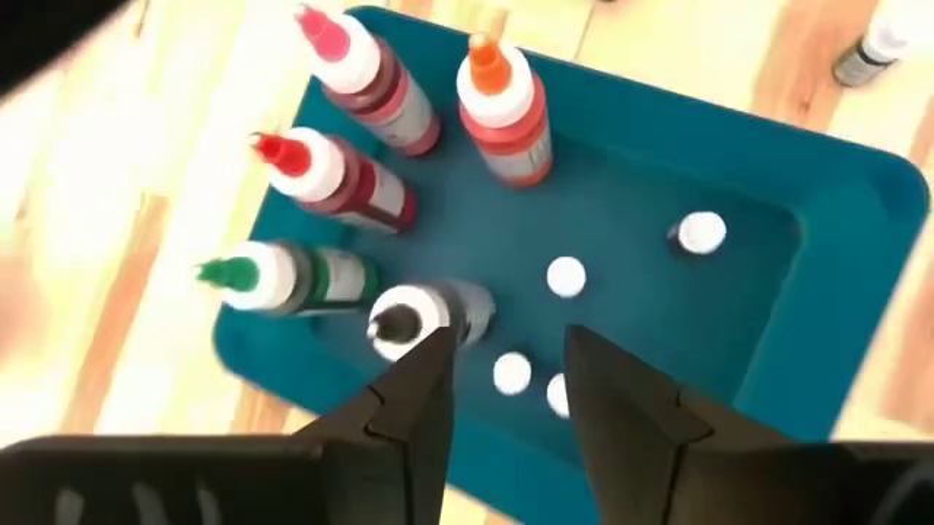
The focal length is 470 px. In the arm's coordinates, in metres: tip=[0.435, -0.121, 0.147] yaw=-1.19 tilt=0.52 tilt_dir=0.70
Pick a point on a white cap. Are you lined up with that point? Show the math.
White cap: pixel (514, 366)
Spot straight below the gripper: (539, 341)
Error right in the picture ≈ -0.011 m
Error up in the picture ≈ -0.011 m
Picture right, in the arm's axes = (cos(yaw), sin(yaw)) = (cos(-1.19), sin(-1.19)) = (0.372, -0.928)
Picture up, in the arm's axes = (-sin(yaw), cos(yaw)) = (0.928, 0.372)
Move = error right × picture right + error up × picture up = -0.011 × (0.372, -0.928) + (-0.011) × (0.928, 0.372) = (-0.014, 0.006) m
Target = tip + move = (0.435, -0.121) + (-0.014, 0.006) = (0.421, -0.115) m
Distance to move = √((-0.014)² + 0.006²) = 0.015 m
Lined up (within 0.02 m)? 0.015 < 0.02, so yes
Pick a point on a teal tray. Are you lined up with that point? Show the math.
Teal tray: pixel (750, 320)
Spot straight below the gripper: (539, 341)
Error right in the picture ≈ 0.105 m
Error up in the picture ≈ 0.011 m
Picture right, in the arm's axes = (cos(yaw), sin(yaw)) = (cos(-1.19), sin(-1.19)) = (0.372, -0.928)
Picture up, in the arm's axes = (-sin(yaw), cos(yaw)) = (0.928, 0.372)
Move = error right × picture right + error up × picture up = 0.105 × (0.372, -0.928) + 0.011 × (0.928, 0.372) = (0.049, -0.093) m
Target = tip + move = (0.435, -0.121) + (0.049, -0.093) = (0.484, -0.214) m
Distance to move = √(0.049² + (-0.093)²) = 0.105 m
Lined up (within 0.02 m)? 0.105 ≥ 0.02, so no
